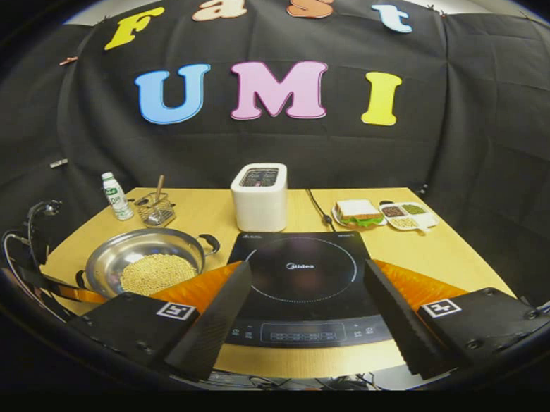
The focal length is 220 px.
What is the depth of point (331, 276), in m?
0.34
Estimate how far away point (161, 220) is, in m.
0.52
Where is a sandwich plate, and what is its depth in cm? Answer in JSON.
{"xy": [337, 218], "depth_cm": 57.3}
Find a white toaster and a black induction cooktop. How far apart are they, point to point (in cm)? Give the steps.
White toaster: pixel (259, 186), depth: about 47.7 cm
Black induction cooktop: pixel (309, 310), depth: about 27.1 cm
Difference across the image: about 24.0 cm
Depth difference = 47.7 - 27.1 = 20.6 cm
Total distance = sqrt(difference across the image^2 + depth difference^2) = sqrt(24.0^2 + 20.6^2) = 31.6 cm
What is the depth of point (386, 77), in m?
0.68
